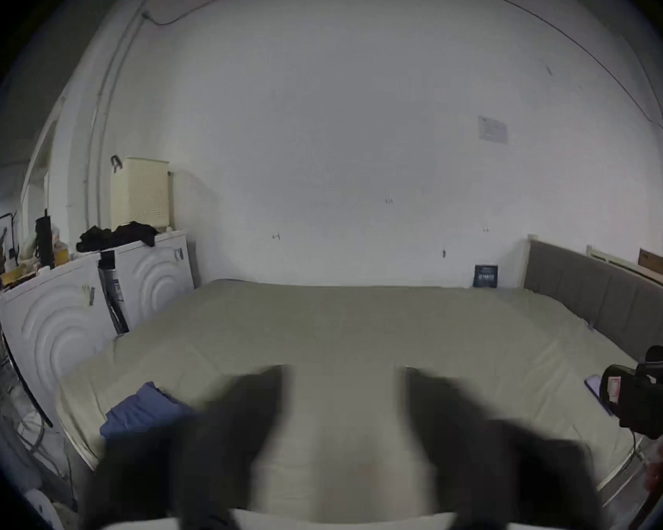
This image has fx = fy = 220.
- the point at x=213, y=327 camera range: 28.8 inches
- measured depth of the point at x=205, y=214: 51.2 inches
- the point at x=205, y=214 distance from the point at x=293, y=343: 44.3 inches
- the point at x=394, y=192 → the point at x=366, y=225 length: 9.4 inches
- closer to viewer the point at x=379, y=263 vs the point at x=293, y=343: the point at x=293, y=343
- the point at x=202, y=304 camera distance: 36.3 inches
